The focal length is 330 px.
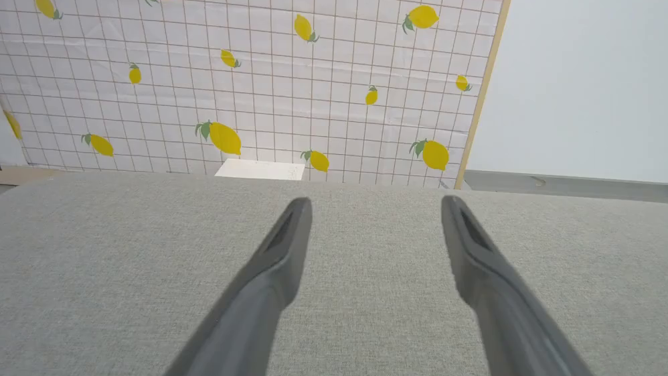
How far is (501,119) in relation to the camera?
1.048 m

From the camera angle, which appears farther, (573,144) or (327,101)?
(573,144)

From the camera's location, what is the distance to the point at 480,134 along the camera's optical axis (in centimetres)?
107.5

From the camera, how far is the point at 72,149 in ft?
3.195

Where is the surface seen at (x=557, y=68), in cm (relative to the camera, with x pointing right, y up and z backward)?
(70.1, 37.6, -95.7)

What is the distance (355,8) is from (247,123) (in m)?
0.407

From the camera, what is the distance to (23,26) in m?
0.797

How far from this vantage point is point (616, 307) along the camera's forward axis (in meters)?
0.262

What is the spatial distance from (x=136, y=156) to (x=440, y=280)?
3.197 feet

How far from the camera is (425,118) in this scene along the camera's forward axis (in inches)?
34.99

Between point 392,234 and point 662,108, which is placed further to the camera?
point 662,108

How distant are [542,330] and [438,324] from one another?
0.630ft

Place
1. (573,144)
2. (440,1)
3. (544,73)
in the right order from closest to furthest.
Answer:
(440,1), (544,73), (573,144)

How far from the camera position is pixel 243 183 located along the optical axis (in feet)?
1.418

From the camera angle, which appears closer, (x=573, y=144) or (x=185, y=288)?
(x=185, y=288)

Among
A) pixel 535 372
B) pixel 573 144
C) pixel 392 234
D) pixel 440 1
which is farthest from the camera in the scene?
pixel 573 144

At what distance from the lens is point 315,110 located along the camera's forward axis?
888 millimetres

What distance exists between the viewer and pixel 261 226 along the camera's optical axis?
0.344 m

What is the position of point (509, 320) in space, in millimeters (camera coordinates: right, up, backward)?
(42, -32, -75)

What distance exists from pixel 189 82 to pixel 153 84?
0.092 meters

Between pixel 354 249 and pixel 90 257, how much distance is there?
0.764 feet

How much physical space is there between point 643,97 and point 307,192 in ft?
4.152

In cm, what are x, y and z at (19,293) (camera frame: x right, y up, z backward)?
(-24.2, -8.2, -26.2)
